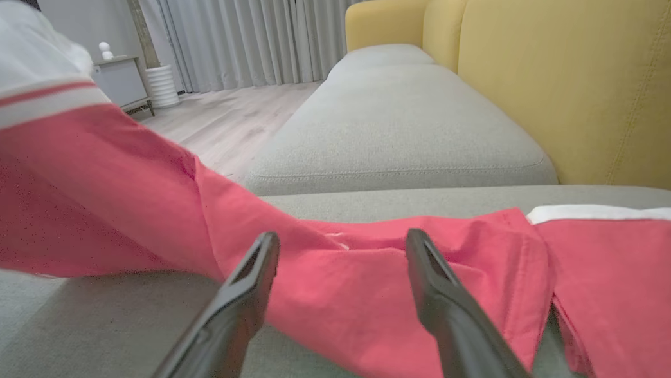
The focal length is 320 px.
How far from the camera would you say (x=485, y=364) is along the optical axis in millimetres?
62

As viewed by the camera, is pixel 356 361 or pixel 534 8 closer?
pixel 356 361

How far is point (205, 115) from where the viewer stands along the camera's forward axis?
8.503ft

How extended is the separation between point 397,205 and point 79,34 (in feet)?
10.42

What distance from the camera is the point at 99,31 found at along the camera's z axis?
2.65m

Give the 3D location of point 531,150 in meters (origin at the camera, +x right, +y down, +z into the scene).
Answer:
(0.335, -0.066, 0.542)

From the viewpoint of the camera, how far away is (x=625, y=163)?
1.442ft

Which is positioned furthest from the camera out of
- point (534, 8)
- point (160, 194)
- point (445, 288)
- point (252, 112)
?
point (252, 112)

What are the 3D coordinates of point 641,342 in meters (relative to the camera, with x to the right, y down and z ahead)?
(0.151, 0.075, 0.143)

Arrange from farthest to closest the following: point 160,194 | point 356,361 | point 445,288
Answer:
1. point 160,194
2. point 356,361
3. point 445,288

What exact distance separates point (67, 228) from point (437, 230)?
0.892ft

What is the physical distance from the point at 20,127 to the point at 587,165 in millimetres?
648

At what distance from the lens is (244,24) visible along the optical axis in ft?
11.07

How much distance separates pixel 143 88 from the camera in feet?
8.77

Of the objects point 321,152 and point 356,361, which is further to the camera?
point 321,152

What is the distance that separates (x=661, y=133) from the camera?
0.41 metres

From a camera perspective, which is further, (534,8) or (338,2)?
(338,2)

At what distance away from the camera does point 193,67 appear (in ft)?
11.79

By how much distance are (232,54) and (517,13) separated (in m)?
3.31

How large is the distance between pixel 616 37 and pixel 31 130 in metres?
0.63

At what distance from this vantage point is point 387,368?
15.1 cm

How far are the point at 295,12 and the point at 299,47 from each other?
1.022ft

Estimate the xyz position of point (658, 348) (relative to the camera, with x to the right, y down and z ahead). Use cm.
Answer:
(15.7, 7.7, 13.9)
